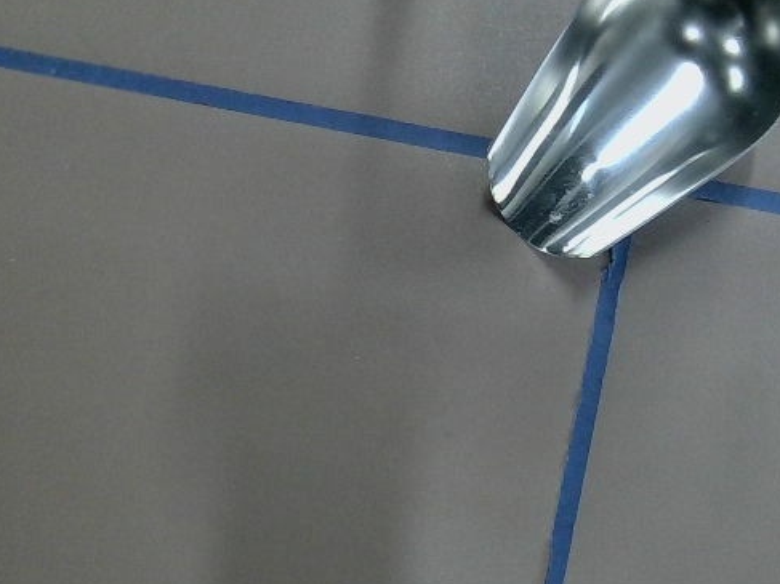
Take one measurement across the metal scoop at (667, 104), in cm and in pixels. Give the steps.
Actual size ≈ 9.5 cm
Edge pixels: (562, 36), (740, 152)
Size in the image = sqrt((740 - 562)^2 + (152 - 36)^2) = 212 px
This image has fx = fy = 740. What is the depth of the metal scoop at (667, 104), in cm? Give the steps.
Distance = focal length * actual size / size in the image = 740 * 9.5 / 212 = 33.2 cm
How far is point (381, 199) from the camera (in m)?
0.361
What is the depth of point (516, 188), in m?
0.346
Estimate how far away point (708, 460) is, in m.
0.356
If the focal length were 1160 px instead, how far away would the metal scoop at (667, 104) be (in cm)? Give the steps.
Distance = focal length * actual size / size in the image = 1160 * 9.5 / 212 = 52.0 cm
